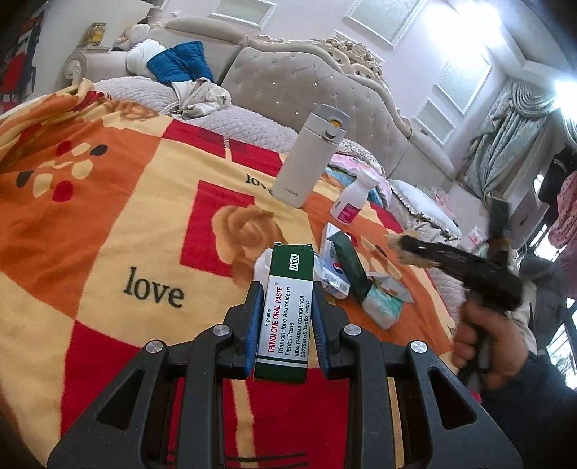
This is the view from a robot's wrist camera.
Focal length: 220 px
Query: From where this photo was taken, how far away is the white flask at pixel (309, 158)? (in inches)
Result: 12.6 in
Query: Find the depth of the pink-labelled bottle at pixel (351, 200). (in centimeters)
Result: 39.1 cm
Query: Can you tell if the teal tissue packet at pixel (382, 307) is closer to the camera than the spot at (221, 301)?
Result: no
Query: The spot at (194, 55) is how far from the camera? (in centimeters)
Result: 106.5 cm
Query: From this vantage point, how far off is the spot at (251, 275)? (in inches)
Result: 8.8 in
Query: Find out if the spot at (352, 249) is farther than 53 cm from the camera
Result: no
